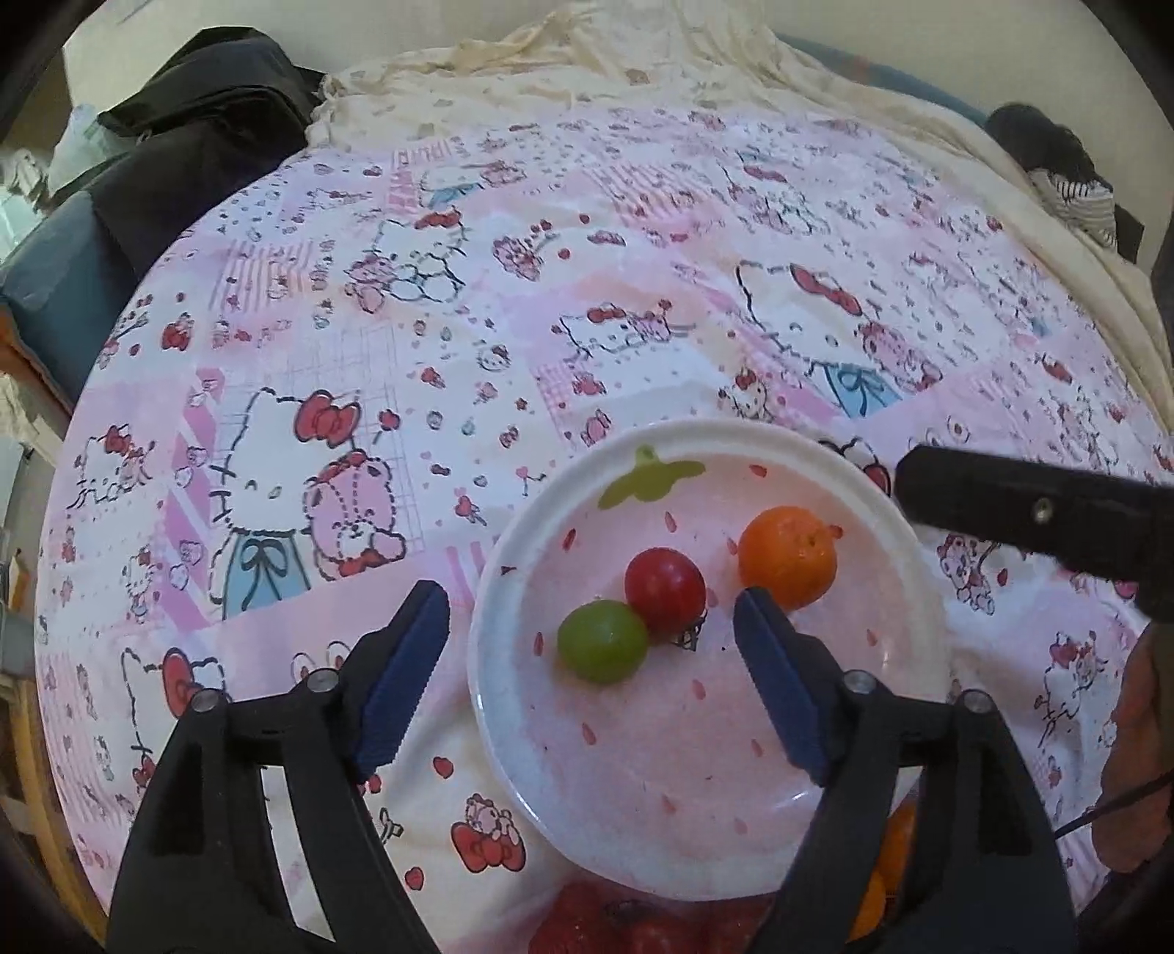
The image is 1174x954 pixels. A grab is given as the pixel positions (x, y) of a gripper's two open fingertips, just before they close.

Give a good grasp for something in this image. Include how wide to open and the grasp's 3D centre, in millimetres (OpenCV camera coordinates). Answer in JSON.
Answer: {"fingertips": [[583, 572], [677, 672]], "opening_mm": 54, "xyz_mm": [15, 58, 166]}

